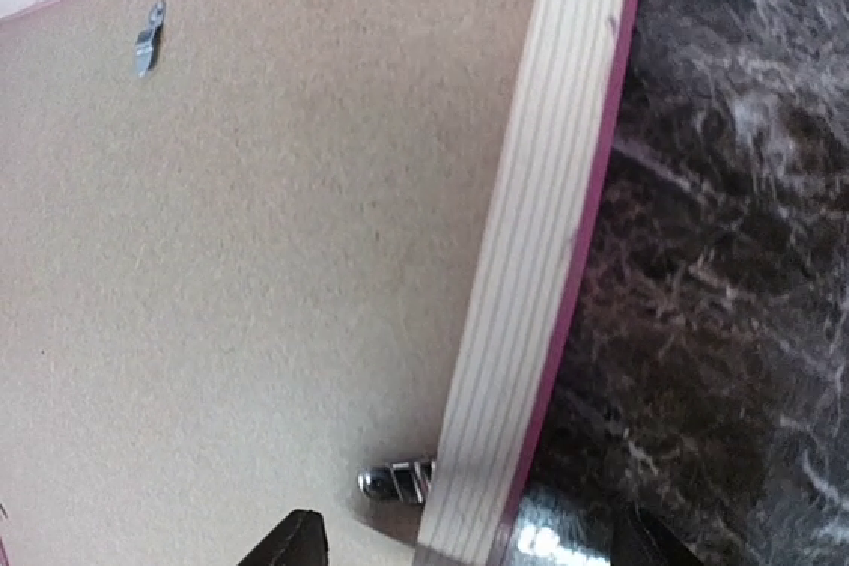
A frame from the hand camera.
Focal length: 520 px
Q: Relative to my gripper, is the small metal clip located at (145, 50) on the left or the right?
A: left
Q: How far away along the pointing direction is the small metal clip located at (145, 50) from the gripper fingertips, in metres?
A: 0.074
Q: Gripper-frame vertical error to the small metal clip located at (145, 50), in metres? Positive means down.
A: -0.095
